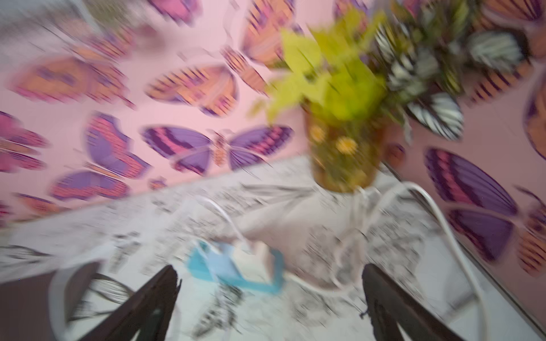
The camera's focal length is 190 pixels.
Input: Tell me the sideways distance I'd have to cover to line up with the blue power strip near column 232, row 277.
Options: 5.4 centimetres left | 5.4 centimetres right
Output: 5.4 centimetres left
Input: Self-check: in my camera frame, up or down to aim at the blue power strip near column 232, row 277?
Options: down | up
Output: down
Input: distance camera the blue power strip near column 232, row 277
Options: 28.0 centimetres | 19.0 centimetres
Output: 28.0 centimetres
